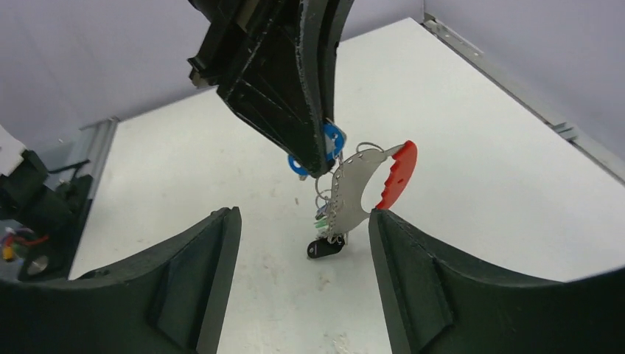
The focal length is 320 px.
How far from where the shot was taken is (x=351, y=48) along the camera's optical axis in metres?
0.69

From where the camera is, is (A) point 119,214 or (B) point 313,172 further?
(A) point 119,214

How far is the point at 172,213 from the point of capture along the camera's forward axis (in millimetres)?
490

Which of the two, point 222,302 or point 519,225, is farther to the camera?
point 519,225

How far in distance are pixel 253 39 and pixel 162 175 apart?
1.485 feet

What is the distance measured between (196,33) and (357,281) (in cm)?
58.0

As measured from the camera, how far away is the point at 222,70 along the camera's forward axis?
19.6 centimetres

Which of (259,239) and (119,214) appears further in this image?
(119,214)

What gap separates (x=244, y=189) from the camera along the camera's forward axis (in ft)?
1.59

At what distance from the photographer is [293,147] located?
21.2 cm

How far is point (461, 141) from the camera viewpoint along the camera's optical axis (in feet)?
1.47

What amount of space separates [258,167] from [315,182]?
0.354ft

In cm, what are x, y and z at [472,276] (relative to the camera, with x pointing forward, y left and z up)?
(7.0, -3.6, -2.2)

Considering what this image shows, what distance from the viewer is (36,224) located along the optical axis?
488mm

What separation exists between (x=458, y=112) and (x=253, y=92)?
0.39 metres

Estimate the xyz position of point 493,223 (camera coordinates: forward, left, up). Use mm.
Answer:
(358, -206, -53)

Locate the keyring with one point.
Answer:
(346,187)

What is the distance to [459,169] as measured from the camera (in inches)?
16.39
